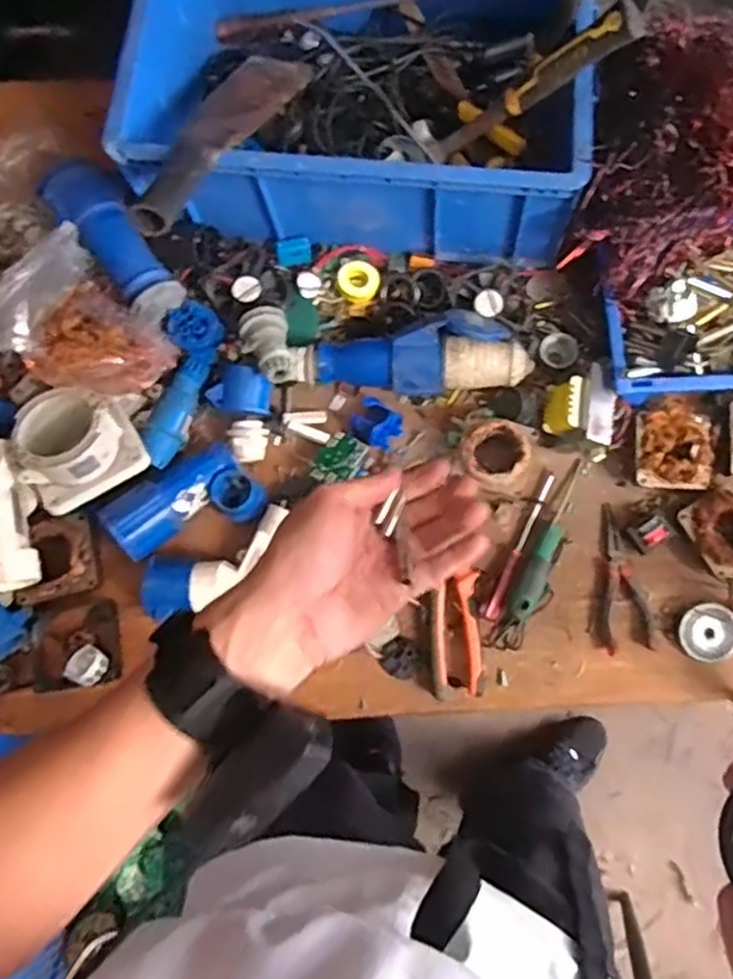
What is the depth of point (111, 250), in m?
0.750
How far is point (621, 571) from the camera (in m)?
0.763
